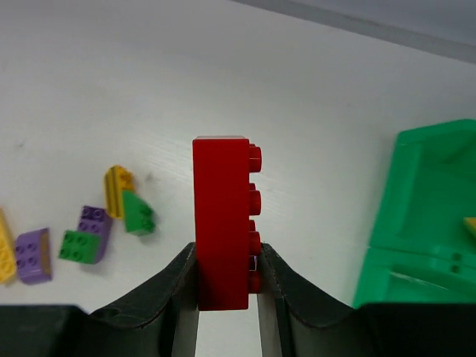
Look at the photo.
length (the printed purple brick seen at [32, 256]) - 6.0 cm
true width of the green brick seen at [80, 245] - 3.7 cm
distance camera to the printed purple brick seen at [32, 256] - 37.5 cm
